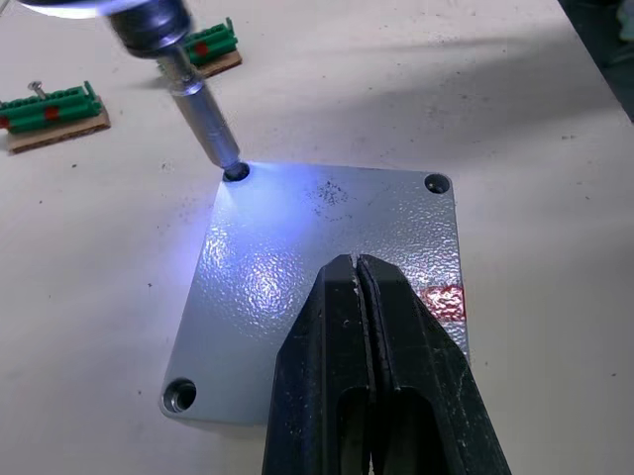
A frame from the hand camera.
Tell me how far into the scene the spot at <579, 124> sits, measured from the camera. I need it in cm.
It's roughly 20.4 cm from the lens.

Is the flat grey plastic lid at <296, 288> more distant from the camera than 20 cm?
Nope

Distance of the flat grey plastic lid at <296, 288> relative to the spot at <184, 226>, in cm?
They're about 9.2 cm apart.

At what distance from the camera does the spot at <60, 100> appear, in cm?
That's 19.5 cm.

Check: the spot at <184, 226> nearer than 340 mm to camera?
Yep

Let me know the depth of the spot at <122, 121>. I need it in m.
Close to 0.211 m.

